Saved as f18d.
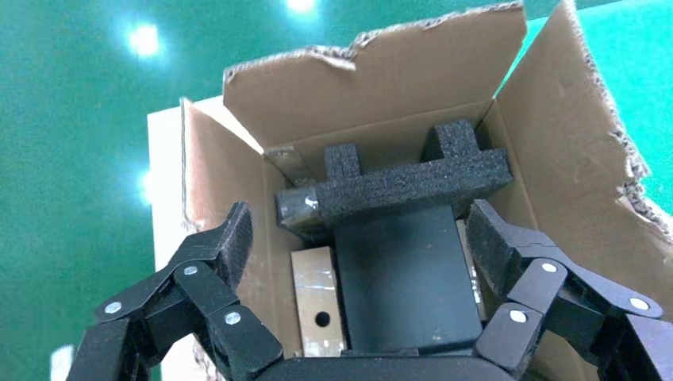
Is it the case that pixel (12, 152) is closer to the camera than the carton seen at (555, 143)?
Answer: No
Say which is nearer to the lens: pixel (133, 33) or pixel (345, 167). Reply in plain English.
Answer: Pretty sure it's pixel (345, 167).
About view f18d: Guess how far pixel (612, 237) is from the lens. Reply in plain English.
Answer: 23.1 cm, roughly.
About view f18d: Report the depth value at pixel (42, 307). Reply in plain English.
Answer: Depth: 46.1 cm.
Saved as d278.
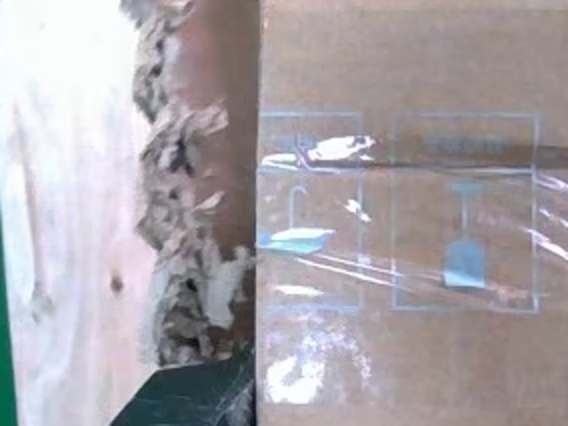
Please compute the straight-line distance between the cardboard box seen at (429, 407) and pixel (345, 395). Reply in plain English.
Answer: Looks like 1.4 cm.
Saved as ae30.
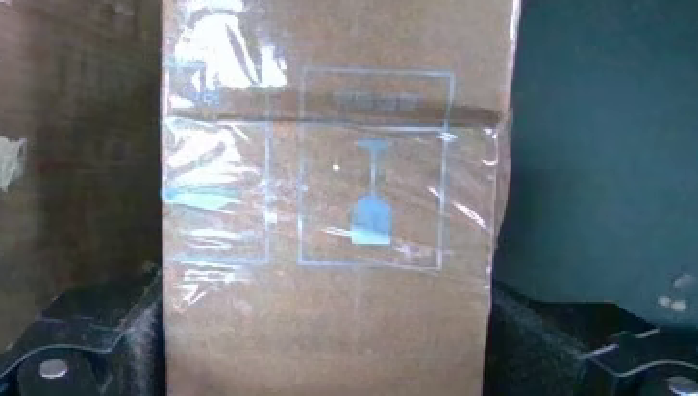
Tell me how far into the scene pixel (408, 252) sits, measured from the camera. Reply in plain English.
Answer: It's roughly 14.1 cm from the lens.
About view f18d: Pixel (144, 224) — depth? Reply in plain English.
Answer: 45.9 cm, roughly.
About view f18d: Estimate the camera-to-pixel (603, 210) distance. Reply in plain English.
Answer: It's roughly 23.4 cm from the lens.
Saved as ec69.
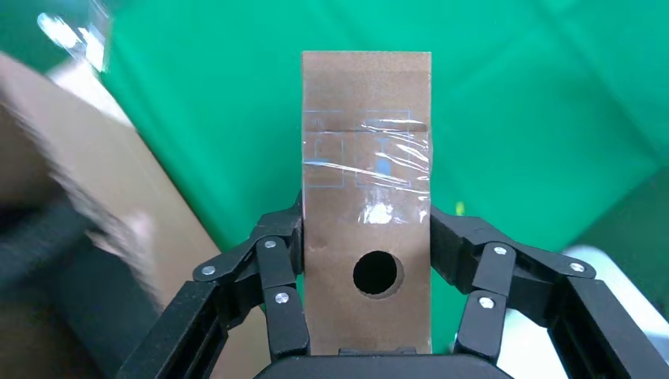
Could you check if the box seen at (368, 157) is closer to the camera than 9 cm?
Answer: No
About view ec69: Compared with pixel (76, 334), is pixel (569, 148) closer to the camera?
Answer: No
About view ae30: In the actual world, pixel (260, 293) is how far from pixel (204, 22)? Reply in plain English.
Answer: Roughly 4.6 cm.
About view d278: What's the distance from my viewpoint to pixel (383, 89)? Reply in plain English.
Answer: 14.4 cm.
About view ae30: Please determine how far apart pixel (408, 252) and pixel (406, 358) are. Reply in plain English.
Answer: Approximately 1.8 cm.
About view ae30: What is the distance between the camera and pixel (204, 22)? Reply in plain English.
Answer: Its depth is about 13.5 cm.
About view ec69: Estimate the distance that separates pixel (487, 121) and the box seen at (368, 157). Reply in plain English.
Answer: Around 37.2 cm, point to point.
